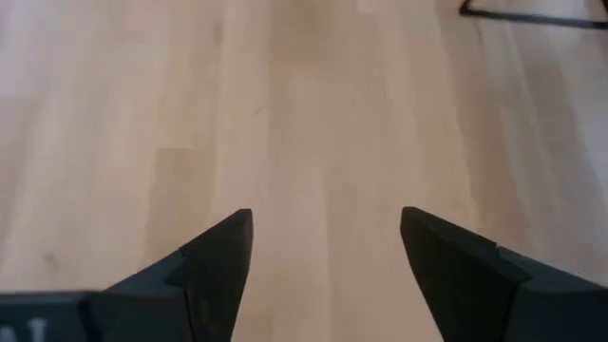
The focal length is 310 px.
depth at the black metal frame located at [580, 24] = 369 millimeters.
